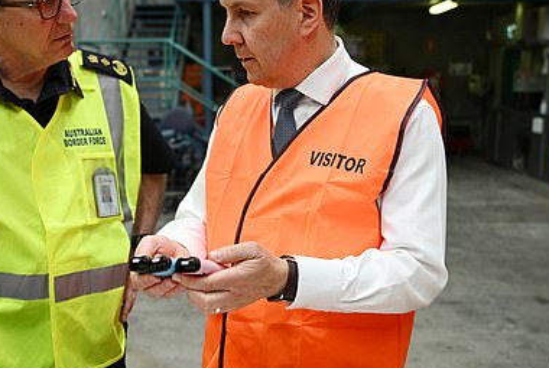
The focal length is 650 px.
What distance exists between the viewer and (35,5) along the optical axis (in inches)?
58.7

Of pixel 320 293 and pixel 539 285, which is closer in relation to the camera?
pixel 320 293

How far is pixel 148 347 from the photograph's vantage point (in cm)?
382

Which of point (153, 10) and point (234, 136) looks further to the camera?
point (153, 10)

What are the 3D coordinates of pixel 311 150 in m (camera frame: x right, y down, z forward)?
(0.08, -0.07, 1.36)

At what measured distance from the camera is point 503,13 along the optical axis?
42.3ft

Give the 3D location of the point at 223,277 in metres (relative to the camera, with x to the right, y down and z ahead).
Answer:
(-0.09, 0.17, 1.15)

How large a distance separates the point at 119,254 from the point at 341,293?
2.12 feet

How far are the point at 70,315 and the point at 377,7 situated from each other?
41.8 feet

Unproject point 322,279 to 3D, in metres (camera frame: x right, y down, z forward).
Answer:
(0.09, 0.18, 1.21)

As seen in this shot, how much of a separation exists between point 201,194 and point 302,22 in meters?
0.51

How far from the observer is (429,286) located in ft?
4.29

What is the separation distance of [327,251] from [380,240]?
0.39 ft

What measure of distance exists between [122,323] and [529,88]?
10.7m

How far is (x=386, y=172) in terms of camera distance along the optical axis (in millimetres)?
1315

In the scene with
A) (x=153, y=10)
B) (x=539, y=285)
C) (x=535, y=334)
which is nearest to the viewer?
(x=535, y=334)

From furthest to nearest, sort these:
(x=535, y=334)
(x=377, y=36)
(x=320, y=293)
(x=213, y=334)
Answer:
(x=377, y=36) → (x=535, y=334) → (x=213, y=334) → (x=320, y=293)

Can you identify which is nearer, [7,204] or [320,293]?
[320,293]

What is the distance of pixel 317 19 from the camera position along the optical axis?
1378 mm

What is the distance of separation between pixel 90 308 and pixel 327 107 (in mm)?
757

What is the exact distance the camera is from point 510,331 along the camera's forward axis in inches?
166

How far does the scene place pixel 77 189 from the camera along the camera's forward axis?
1.56 metres

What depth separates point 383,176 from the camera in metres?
1.31
